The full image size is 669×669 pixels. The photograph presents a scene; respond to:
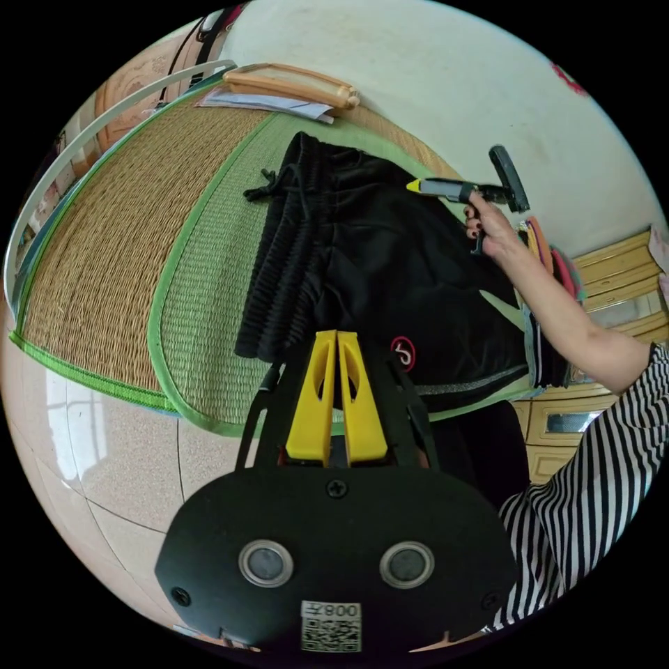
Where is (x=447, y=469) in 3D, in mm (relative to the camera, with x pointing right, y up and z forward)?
(159, -184, 217)

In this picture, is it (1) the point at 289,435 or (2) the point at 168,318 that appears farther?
(2) the point at 168,318

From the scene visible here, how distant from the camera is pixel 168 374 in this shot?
0.356 feet

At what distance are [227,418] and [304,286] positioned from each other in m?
0.119

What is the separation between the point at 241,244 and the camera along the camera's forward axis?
0.493ft

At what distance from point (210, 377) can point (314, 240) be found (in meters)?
0.145

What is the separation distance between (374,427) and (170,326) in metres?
0.153

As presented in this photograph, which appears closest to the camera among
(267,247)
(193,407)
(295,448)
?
(295,448)

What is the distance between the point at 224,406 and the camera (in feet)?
0.414

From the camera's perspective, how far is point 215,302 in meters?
0.134

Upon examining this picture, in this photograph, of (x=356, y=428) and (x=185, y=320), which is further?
(x=185, y=320)

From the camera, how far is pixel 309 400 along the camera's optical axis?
0.259 feet

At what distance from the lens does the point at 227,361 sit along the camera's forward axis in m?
0.133

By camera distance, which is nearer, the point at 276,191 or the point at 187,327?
the point at 187,327

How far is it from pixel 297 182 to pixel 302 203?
3.6cm

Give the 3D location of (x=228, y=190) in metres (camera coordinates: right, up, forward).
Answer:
(-0.112, 0.156, 0.150)

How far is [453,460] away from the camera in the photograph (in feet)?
0.742

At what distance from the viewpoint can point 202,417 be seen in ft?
0.368

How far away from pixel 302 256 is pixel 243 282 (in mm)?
54

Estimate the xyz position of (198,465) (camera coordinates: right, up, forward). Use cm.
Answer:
(-40.9, -37.0, 42.4)

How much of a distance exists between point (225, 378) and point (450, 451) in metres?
0.308

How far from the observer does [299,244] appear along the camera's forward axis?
159 mm

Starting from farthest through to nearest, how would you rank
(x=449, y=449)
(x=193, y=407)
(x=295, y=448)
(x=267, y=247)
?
(x=449, y=449), (x=267, y=247), (x=193, y=407), (x=295, y=448)
